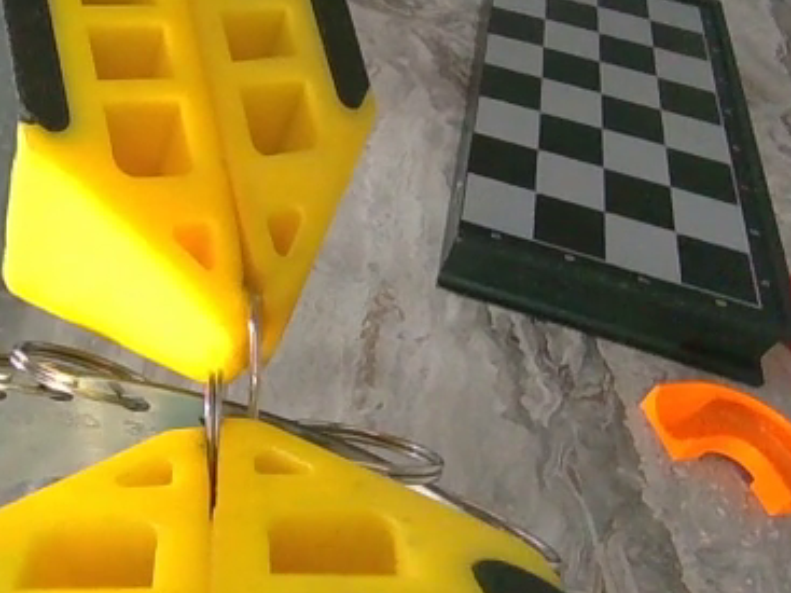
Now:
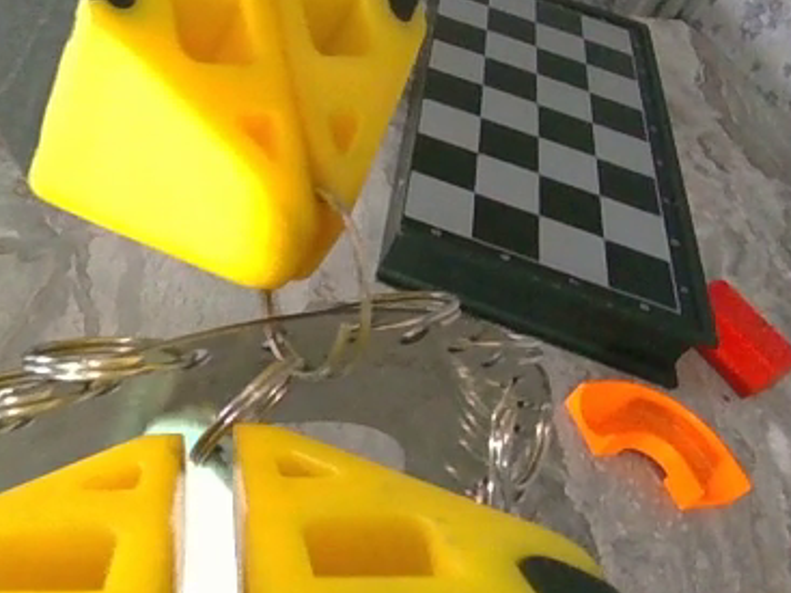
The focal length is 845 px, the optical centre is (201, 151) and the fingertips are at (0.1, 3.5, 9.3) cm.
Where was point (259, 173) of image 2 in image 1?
[195, 283]
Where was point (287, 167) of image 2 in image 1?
[224, 274]
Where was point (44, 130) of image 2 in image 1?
[7, 235]
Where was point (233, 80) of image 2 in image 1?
[170, 192]
